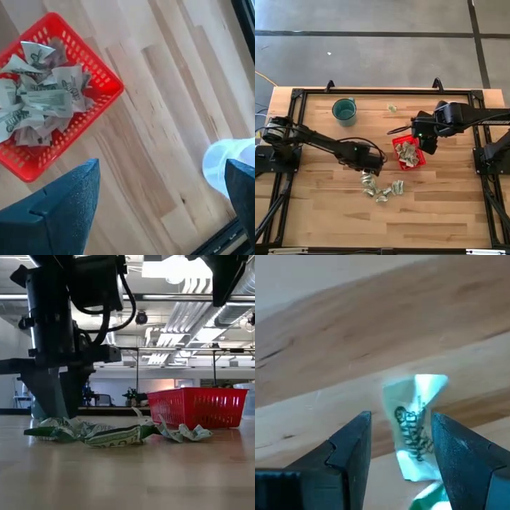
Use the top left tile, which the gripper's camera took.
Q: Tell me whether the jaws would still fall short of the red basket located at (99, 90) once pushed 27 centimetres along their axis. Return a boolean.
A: False
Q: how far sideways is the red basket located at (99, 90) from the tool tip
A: 72 millimetres left, more or less.
